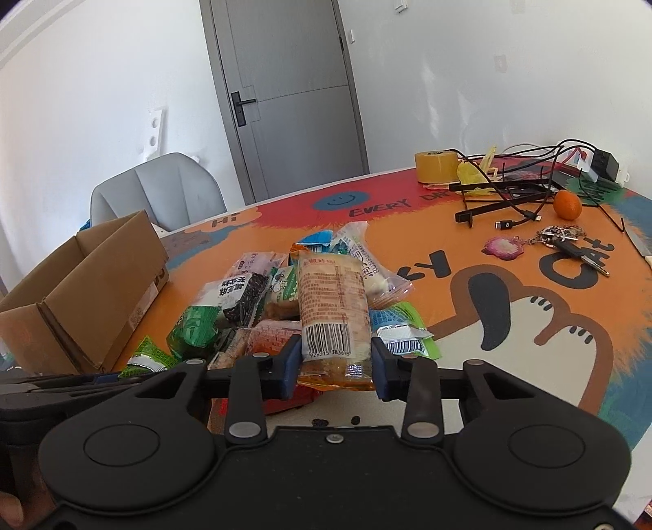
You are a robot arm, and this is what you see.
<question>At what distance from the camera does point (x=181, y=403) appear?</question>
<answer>Approximately 6.3 centimetres.</answer>
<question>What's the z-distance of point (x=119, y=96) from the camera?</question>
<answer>Approximately 133.3 centimetres.</answer>
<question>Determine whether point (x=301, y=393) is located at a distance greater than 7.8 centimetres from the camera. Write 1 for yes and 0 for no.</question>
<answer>1</answer>
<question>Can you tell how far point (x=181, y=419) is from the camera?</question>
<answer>Approximately 5.5 centimetres.</answer>
